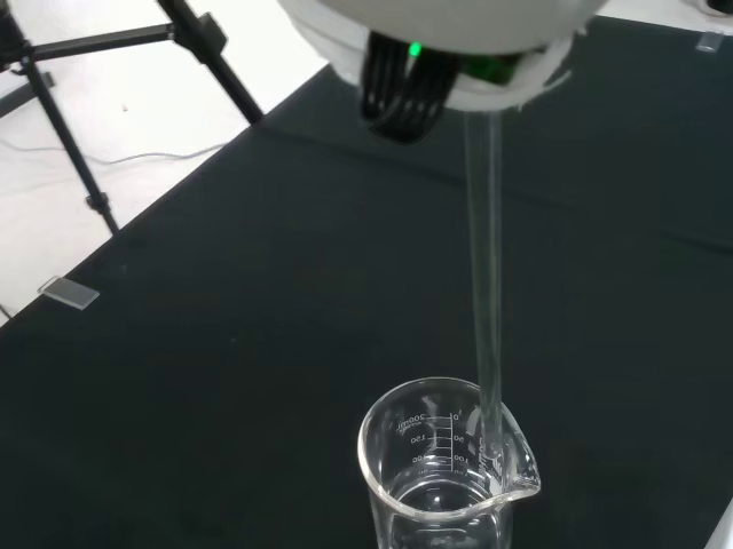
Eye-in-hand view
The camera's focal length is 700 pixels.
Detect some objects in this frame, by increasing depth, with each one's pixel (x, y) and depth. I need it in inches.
1. clear glass beaker: [430, 477]; 14.0 in
2. black tripod: [202, 36]; 25.1 in

